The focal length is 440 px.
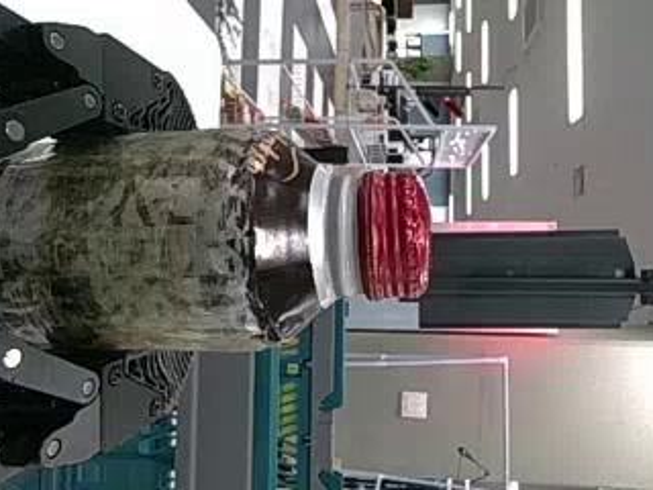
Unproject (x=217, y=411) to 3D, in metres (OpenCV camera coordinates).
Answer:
(-0.121, 0.187, 0.506)

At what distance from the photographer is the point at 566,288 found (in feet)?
4.529

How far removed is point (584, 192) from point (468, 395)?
2480 millimetres

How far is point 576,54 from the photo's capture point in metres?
4.032

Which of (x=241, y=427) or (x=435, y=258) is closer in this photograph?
(x=241, y=427)

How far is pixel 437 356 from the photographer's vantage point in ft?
7.229

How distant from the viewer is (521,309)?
147.9 cm

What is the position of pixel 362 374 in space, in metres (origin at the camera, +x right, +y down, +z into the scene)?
(0.189, 0.670, 2.278)

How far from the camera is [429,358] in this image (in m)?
2.124

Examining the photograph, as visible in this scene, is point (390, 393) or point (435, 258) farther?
point (390, 393)

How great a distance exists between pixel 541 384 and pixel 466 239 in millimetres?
1045

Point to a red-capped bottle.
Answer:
(131, 229)

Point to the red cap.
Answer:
[394, 235]

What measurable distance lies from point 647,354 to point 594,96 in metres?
2.571

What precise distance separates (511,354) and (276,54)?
3.012 metres

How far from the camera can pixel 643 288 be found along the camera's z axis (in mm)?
1319

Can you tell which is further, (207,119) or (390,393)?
(390,393)

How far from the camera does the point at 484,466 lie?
83.49 inches

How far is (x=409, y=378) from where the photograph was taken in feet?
7.311
